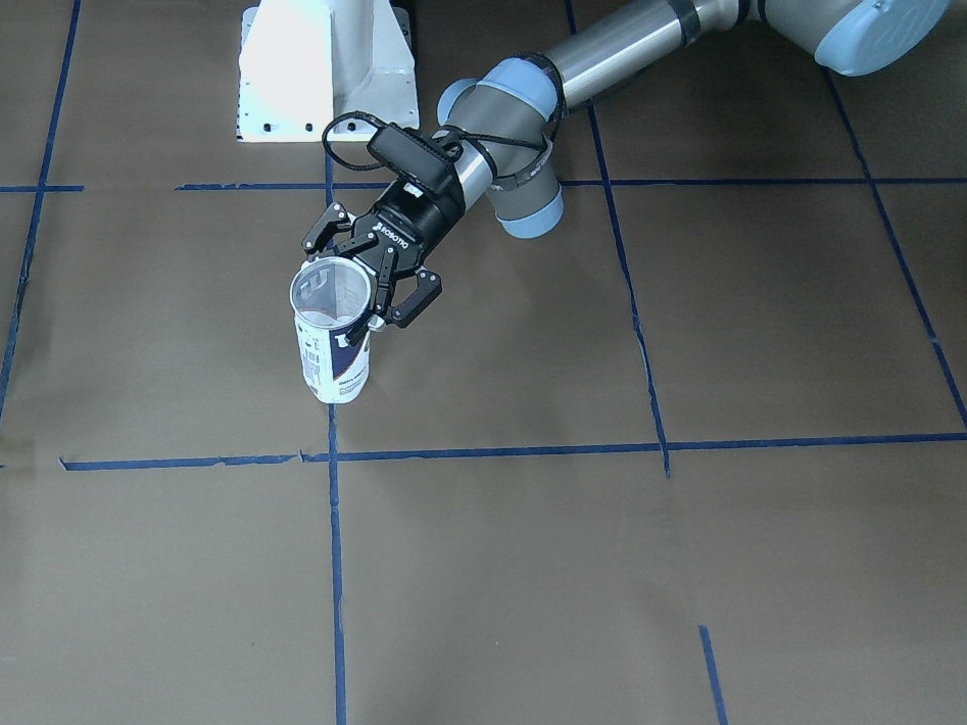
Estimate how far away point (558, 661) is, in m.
0.75
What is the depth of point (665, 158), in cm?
105.3
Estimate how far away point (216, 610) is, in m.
0.76
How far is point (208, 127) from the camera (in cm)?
102.5
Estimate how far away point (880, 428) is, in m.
0.88
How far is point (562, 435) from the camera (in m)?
0.85
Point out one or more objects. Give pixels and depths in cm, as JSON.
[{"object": "clear tennis ball can", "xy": [330, 294], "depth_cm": 73.9}, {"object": "white pedestal column with base", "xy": [305, 65], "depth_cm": 100.4}]
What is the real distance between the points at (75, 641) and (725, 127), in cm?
112.0
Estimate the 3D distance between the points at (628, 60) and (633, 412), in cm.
41.8
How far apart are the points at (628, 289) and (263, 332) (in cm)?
49.0
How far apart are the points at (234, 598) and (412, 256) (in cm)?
41.4
